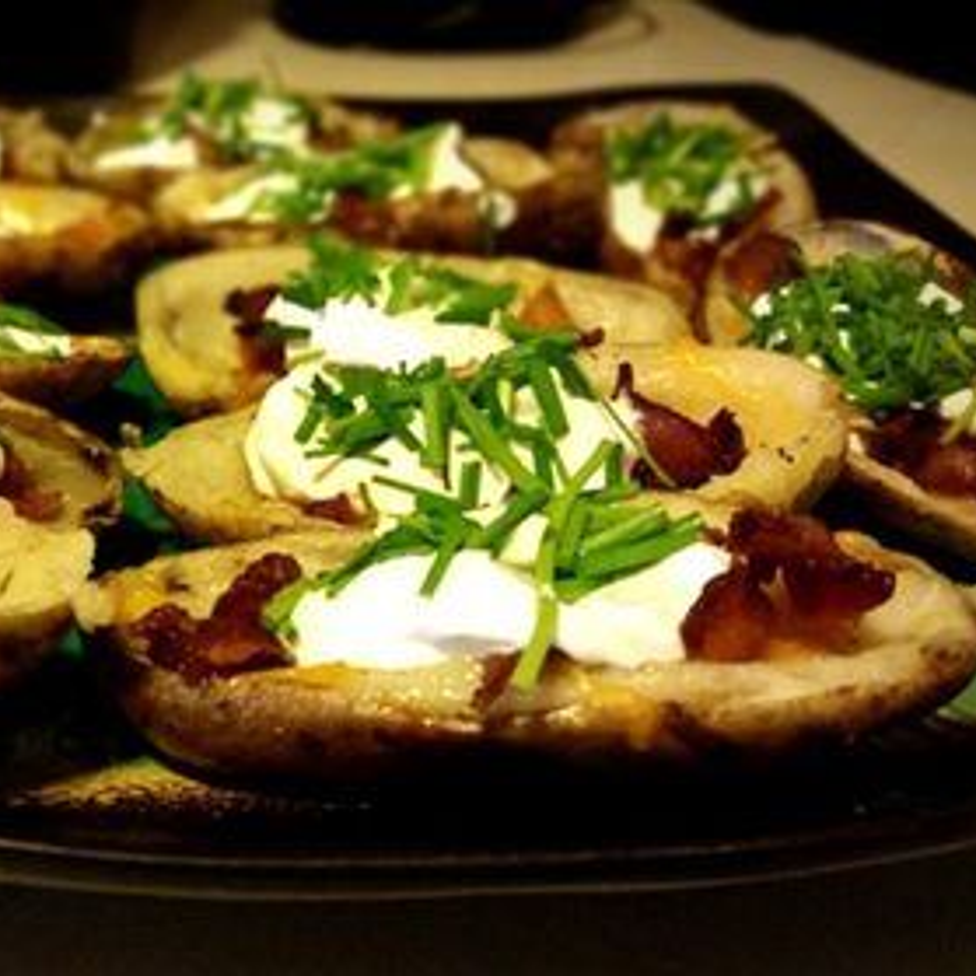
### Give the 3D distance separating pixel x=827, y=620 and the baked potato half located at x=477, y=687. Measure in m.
Best guess: 0.044 metres.

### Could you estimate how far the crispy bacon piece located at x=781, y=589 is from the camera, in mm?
341 millimetres, roughly.

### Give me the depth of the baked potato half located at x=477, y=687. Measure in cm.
I'd say 32.8 centimetres.

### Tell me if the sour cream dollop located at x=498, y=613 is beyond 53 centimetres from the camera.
no

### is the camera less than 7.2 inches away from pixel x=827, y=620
no

